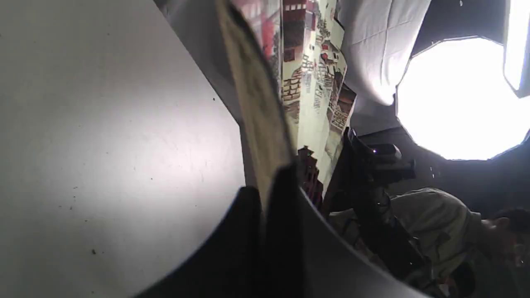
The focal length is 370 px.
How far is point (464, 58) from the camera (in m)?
2.398
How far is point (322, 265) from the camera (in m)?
0.072
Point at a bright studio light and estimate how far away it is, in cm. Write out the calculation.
Pixel: (462, 113)
Edge pixels: (432, 47), (488, 158)
Size in the image = √((488 − 432)² + (158 − 47)²) = 124 px
Physical size ≈ 78.4 cm
Distance from the camera = focal length × physical size ÷ size in the image = 370 × 78.4 ÷ 124 = 233.9 cm
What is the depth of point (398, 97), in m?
2.517
